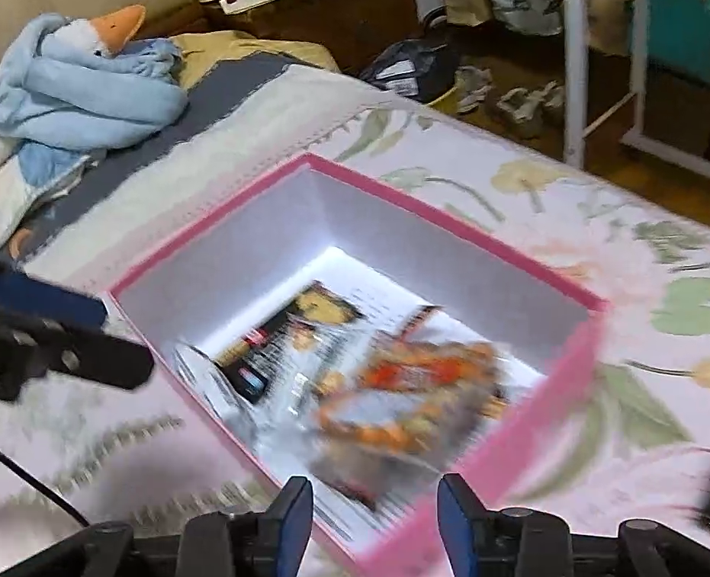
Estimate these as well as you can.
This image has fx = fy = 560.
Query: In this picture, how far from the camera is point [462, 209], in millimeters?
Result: 560 mm
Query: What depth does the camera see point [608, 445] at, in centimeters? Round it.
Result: 35 cm
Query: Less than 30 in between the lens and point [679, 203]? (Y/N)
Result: N
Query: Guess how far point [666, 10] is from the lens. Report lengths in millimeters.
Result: 1115 mm
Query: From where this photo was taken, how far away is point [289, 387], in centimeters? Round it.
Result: 41 cm
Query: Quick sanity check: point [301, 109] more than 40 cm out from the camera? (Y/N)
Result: Y
